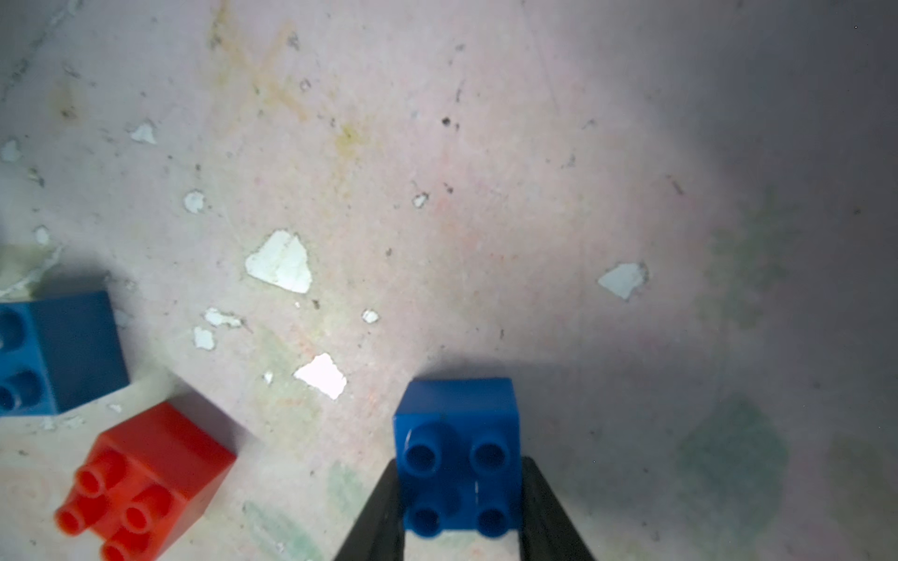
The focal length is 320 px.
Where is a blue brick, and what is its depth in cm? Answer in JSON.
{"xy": [456, 421], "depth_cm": 8.0}
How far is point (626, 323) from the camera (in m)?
0.09
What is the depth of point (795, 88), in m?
0.08
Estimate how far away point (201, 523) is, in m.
0.12
